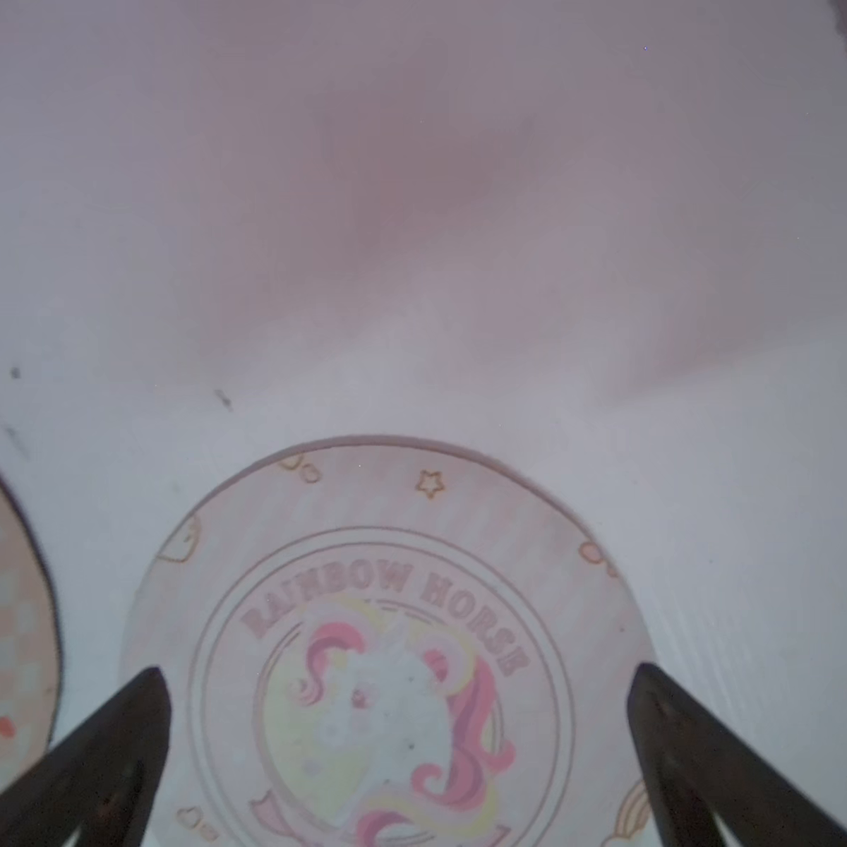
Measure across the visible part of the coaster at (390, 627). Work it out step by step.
Actual size ≈ 17.3 cm
Edges: (125, 643), (649, 643)
Size in pixels = 649 − 125 = 524 px
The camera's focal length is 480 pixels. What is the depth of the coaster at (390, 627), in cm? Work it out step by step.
Distance = focal length × actual size ÷ size in pixels = 480 × 17.3 ÷ 524 = 15.8 cm
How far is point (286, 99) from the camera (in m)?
0.142
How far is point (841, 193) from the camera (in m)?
0.133
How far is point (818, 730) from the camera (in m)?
0.147
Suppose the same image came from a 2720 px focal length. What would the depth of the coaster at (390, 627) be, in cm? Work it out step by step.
Distance = focal length × actual size ÷ size in pixels = 2720 × 17.3 ÷ 524 = 89.8 cm
